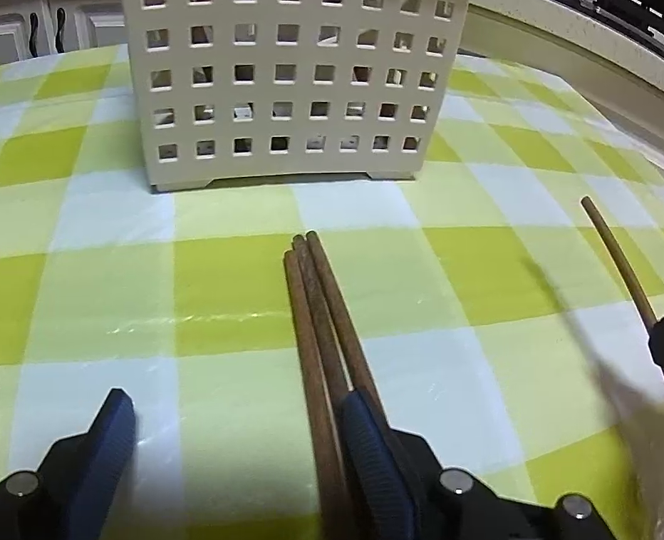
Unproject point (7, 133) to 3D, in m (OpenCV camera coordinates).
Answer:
(-0.208, -0.095, 0.222)

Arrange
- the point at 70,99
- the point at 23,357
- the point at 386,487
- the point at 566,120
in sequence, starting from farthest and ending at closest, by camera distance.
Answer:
the point at 566,120
the point at 70,99
the point at 23,357
the point at 386,487

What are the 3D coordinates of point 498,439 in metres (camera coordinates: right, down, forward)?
(0.061, 0.057, 0.140)

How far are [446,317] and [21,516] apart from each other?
0.157 meters

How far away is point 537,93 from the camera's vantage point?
0.407 meters

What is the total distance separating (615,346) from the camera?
181mm

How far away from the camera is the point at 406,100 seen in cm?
19.6

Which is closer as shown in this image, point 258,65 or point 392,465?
point 392,465

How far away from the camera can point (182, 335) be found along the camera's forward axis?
0.146 metres

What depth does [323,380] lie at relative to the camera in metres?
0.143

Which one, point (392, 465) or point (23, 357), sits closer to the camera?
point (392, 465)

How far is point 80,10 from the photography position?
0.536 meters

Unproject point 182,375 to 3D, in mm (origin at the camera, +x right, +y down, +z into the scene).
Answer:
(-48, 35, 136)

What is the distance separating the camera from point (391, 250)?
194mm

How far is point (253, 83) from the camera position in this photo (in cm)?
16.9

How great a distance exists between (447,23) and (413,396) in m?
0.154

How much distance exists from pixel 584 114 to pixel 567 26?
124 millimetres

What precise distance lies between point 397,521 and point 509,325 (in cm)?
12.2

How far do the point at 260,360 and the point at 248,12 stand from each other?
0.423ft

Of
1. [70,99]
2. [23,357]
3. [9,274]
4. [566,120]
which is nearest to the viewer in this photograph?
[23,357]

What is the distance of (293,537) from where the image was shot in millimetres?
107

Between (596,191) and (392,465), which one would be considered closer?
(392,465)

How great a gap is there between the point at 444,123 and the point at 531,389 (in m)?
0.206
